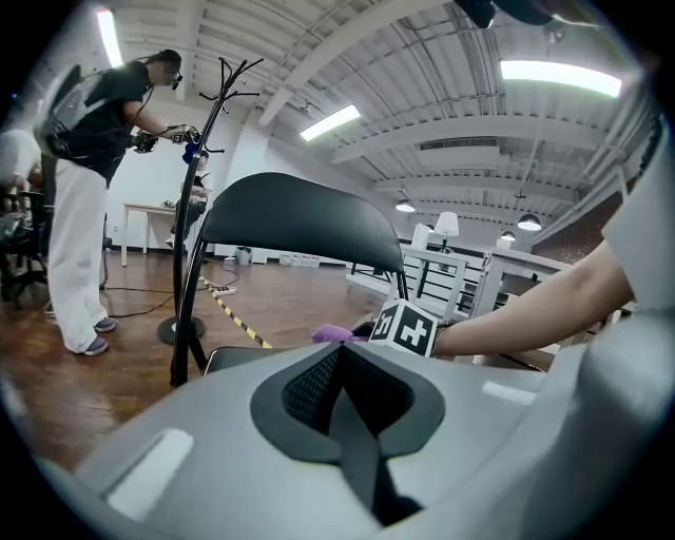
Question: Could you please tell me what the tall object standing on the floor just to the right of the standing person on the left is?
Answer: A coat rack

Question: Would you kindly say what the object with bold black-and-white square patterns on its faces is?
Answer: A fiducial marker cube

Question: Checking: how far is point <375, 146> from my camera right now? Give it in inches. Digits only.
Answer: 101.7

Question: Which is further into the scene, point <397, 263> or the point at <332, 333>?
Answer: point <397, 263>

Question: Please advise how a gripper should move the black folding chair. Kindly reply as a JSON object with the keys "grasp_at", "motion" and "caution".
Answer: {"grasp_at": "the top edge of the backrest", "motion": "grip firmly, then lift slightly or slide it slowly while keeping it upright", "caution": "avoid the folding joints, and take care not to tip it into the nearby stand or people"}

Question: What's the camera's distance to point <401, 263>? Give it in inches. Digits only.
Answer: 15.1

